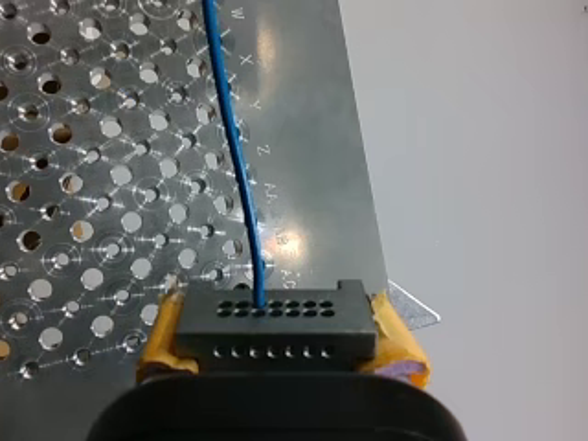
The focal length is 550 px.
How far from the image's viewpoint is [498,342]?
3.306 feet

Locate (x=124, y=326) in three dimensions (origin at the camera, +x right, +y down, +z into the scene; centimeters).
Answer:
(-7.1, 4.4, 22.7)

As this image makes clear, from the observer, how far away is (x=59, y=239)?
0.220 meters

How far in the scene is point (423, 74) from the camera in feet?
3.165

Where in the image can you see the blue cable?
(232, 136)

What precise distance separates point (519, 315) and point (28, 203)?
97.2 cm

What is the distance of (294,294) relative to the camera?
124 millimetres

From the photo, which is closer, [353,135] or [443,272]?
[353,135]

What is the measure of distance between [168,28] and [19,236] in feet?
0.347

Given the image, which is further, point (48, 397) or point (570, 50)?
point (570, 50)

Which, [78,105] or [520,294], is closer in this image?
[78,105]

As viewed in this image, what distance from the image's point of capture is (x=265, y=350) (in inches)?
4.36

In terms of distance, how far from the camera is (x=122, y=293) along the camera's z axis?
0.227 metres

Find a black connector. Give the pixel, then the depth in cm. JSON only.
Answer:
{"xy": [276, 322], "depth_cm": 11.3}

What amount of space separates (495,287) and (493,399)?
0.200 m

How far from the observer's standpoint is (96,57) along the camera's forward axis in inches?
8.91

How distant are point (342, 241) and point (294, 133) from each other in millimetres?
55

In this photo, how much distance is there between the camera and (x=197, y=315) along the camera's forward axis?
116 mm

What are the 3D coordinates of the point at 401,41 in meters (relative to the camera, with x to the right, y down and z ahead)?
(0.180, -0.301, 0.953)
